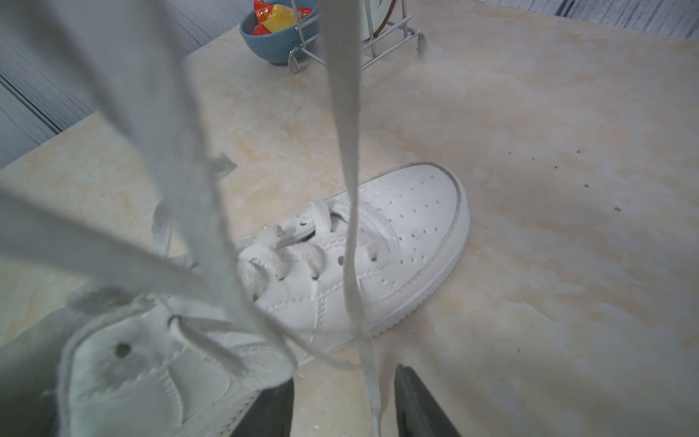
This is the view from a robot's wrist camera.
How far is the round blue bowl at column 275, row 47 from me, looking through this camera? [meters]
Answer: 0.318 meters.
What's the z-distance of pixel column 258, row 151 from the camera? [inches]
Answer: 10.7 inches.
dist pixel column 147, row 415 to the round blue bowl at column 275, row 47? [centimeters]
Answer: 36.8 centimeters.
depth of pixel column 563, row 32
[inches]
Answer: 10.3 inches.
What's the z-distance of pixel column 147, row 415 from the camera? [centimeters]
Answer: 8.2 centimeters.
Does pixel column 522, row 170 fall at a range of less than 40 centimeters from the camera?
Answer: Yes.
